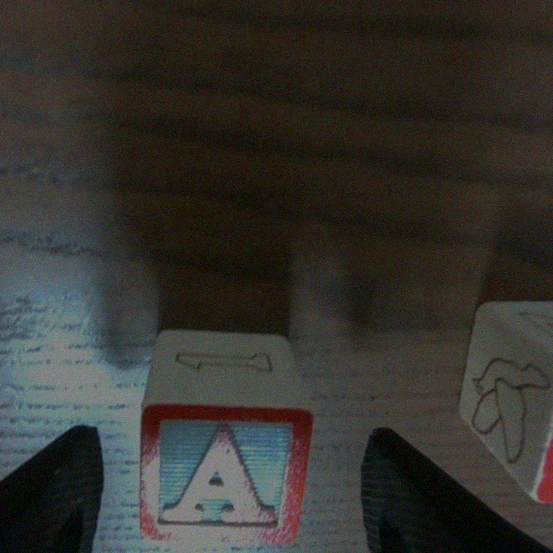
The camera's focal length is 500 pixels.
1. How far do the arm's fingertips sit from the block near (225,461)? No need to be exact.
0.01 m.
